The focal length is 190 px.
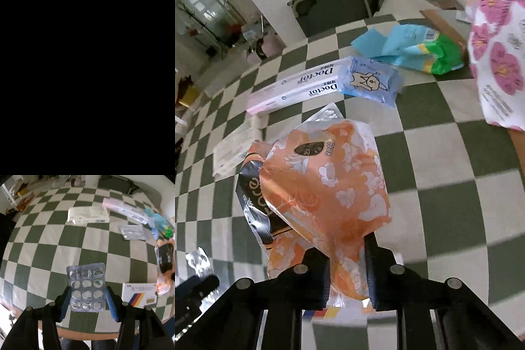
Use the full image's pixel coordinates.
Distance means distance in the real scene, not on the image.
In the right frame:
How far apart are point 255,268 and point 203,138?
0.398 metres

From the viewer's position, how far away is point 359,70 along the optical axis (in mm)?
230

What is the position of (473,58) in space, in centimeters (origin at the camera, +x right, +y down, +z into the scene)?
(17.9, -17.3, 19.3)

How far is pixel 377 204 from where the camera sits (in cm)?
12.7

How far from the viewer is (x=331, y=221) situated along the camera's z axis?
0.381 ft

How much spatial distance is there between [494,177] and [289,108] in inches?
13.16

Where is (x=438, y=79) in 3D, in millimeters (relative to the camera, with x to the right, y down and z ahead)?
(138, -152, 245)

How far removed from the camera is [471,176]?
0.192 metres

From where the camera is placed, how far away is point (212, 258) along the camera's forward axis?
0.268 metres

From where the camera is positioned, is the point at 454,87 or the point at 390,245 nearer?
the point at 390,245

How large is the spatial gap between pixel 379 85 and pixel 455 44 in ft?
0.512

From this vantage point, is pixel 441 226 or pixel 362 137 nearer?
pixel 362 137

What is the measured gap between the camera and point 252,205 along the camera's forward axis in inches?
5.69

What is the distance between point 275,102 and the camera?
11.99 inches

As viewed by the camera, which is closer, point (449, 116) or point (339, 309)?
point (339, 309)

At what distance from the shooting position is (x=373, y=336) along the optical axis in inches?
6.41

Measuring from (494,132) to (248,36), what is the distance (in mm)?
3664

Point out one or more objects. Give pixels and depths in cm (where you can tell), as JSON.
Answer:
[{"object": "pink-white Doctor box", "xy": [294, 90], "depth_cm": 28.6}, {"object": "pink-flowered pack", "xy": [524, 56]}, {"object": "black wrapper", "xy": [254, 197], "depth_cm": 14.5}, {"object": "orange flowered plastic wrapper", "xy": [325, 184], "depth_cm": 12.2}]
